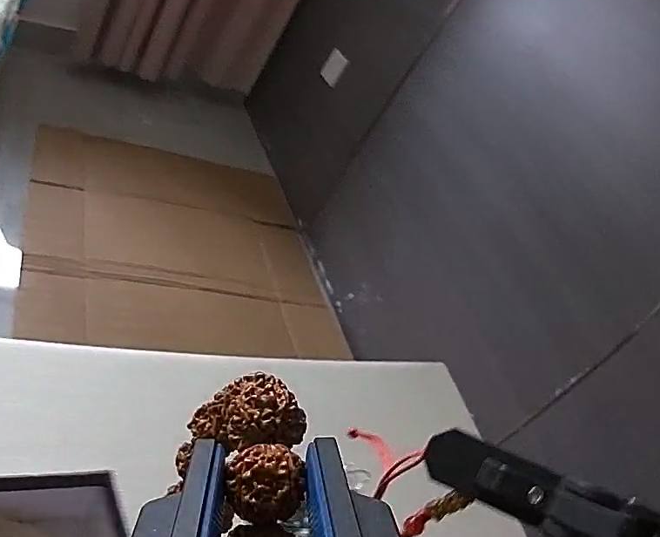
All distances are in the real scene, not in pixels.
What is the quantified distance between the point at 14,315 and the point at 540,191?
87.7 centimetres

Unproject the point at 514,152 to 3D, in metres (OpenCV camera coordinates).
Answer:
(0.317, -0.199, 0.868)

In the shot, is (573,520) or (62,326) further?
(62,326)

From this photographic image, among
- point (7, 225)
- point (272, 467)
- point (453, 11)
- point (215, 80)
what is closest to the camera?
point (272, 467)

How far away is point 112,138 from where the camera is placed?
4.129ft

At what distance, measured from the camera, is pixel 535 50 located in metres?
0.847

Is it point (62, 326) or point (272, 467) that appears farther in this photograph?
point (62, 326)

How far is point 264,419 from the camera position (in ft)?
0.431

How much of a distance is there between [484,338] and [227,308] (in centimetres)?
49.3

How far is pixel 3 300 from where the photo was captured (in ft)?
2.515

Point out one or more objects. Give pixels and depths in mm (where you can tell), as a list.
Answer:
- white counter (49,407): 261 mm
- brown seed-bead bracelet (253,477)

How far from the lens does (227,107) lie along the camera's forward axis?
5.610 ft

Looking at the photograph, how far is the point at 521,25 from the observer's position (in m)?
0.874

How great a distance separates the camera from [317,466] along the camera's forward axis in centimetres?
10.9

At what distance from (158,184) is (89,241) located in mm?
290

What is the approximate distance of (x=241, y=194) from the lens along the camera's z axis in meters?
1.367

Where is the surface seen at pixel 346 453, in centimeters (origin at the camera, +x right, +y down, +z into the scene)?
(1.3, 12.7, 35.6)

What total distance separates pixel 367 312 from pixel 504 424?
40.2 cm
